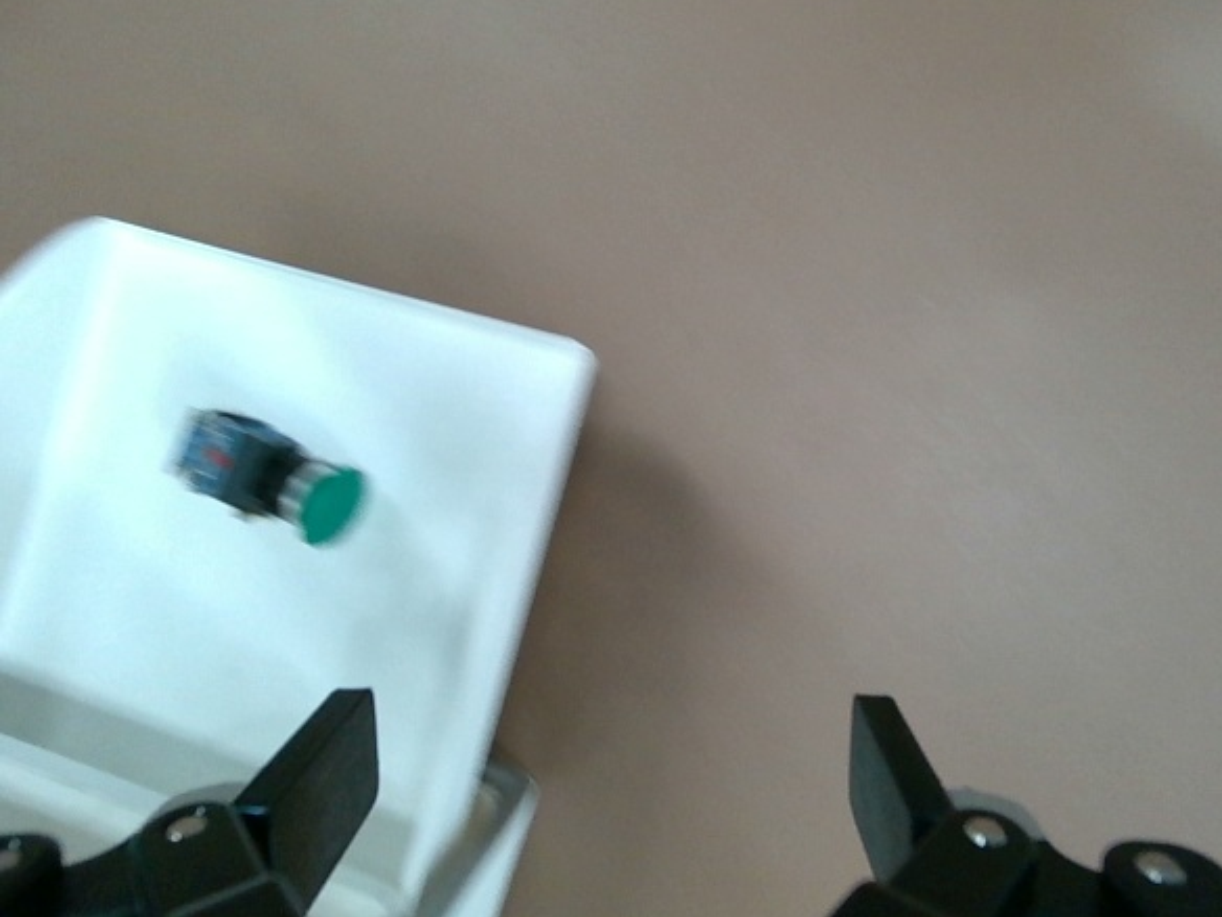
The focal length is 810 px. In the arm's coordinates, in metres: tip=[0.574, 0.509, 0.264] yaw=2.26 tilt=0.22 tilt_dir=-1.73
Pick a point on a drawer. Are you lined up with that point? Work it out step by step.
Drawer: pixel (149, 647)
Where the gripper would land: (723, 556)
Gap right in the image: about -0.276 m
Gap up in the image: about -0.037 m
Image right, in the arm's axes = (cos(yaw), sin(yaw)) = (cos(2.26), sin(2.26)) = (-0.636, 0.772)
Image up, in the arm's axes = (-sin(yaw), cos(yaw)) = (-0.772, -0.636)
Move = gap right * image right + gap up * image up = -0.276 * (-0.636, 0.772) + (-0.037) * (-0.772, -0.636) = (0.204, -0.190) m
Goal = tip + move = (0.574, 0.509) + (0.204, -0.190) = (0.778, 0.319) m
Length of the move = sqrt(0.204^2 + (-0.190)^2) = 0.279 m
Lined up (within 0.02 m)? 0.279 >= 0.02, so no
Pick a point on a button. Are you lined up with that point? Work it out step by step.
Button: pixel (268, 478)
Where the gripper would land: (723, 556)
Gap right in the image: about -0.191 m
Gap up in the image: about 0.046 m
Image right, in the arm's axes = (cos(yaw), sin(yaw)) = (cos(2.26), sin(2.26)) = (-0.636, 0.772)
Image up, in the arm's axes = (-sin(yaw), cos(yaw)) = (-0.772, -0.636)
Move = gap right * image right + gap up * image up = -0.191 * (-0.636, 0.772) + 0.046 * (-0.772, -0.636) = (0.086, -0.177) m
Goal = tip + move = (0.574, 0.509) + (0.086, -0.177) = (0.660, 0.332) m
Length of the move = sqrt(0.086^2 + (-0.177)^2) = 0.197 m
Lined up (within 0.02 m)? 0.197 >= 0.02, so no
